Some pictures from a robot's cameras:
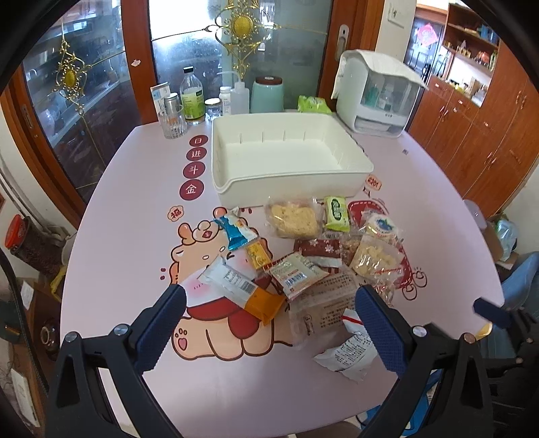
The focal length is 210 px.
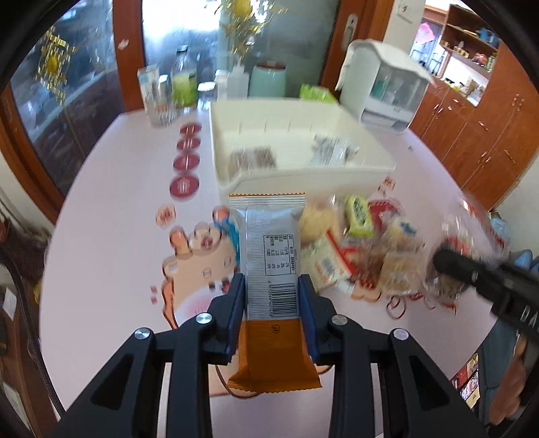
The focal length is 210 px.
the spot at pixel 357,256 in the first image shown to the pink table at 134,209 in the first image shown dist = 0.442 meters.
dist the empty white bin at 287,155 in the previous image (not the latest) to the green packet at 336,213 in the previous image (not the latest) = 0.218 meters.
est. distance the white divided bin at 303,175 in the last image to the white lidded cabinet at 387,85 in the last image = 0.489 meters.
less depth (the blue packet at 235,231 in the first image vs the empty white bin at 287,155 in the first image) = The blue packet.
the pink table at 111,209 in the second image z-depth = 0.292 meters.
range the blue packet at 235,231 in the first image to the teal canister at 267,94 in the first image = 0.459 meters.
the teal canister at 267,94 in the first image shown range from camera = 0.534 meters.
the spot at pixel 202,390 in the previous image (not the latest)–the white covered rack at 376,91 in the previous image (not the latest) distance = 0.822 meters.
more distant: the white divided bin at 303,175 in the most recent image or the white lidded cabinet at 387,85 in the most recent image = The white lidded cabinet.
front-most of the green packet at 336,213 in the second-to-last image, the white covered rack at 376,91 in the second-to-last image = The green packet.
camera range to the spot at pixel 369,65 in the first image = 0.384 meters.
